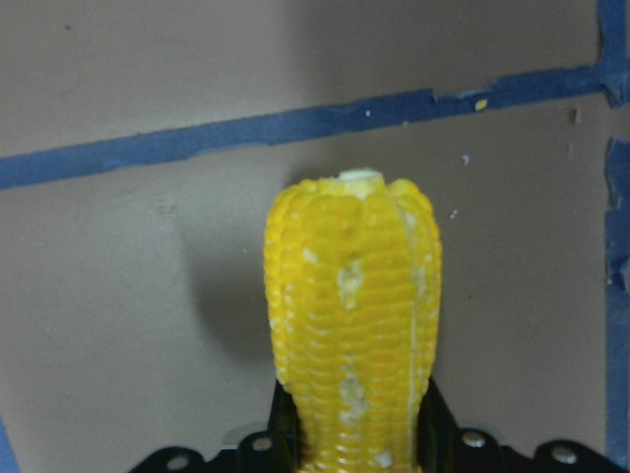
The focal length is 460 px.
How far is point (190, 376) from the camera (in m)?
0.17
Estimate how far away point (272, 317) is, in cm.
13.2
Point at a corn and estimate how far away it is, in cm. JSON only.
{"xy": [352, 248], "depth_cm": 11.4}
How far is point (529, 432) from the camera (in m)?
0.19
